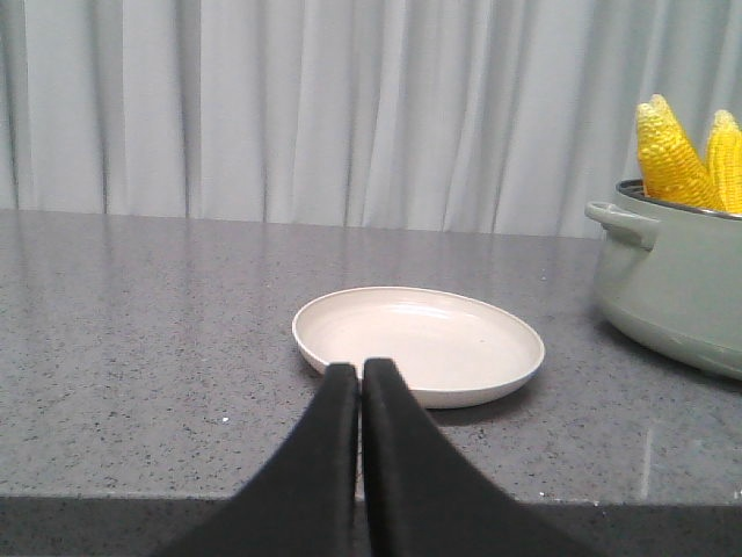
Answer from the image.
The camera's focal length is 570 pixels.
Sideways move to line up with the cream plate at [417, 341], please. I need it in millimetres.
53 to the right
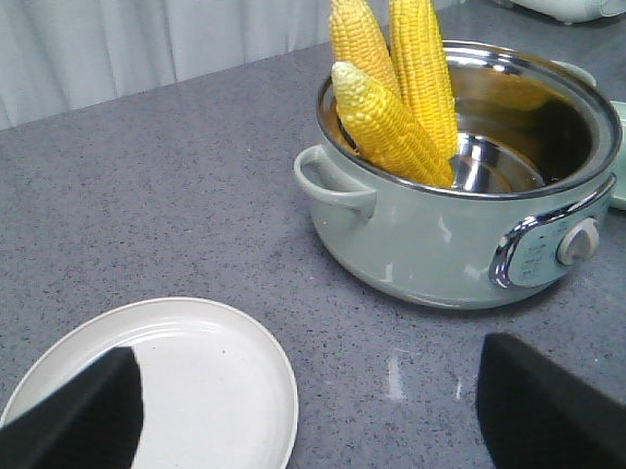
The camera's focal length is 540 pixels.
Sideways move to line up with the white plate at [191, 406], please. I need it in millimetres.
82 to the left
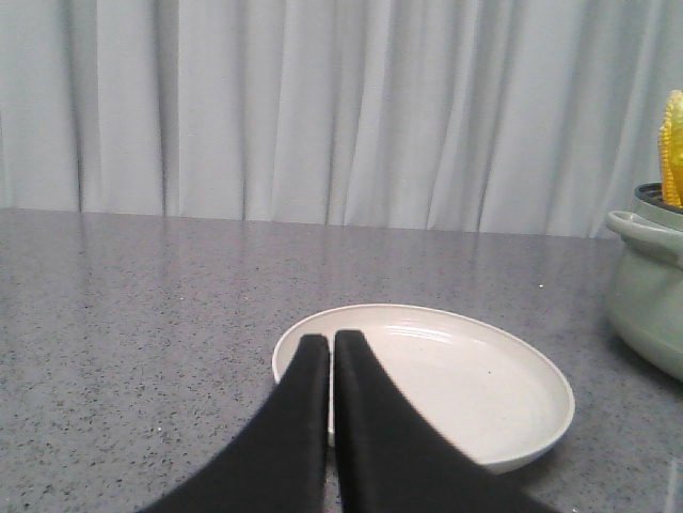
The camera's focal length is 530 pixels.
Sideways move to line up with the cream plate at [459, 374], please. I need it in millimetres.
97 to the right
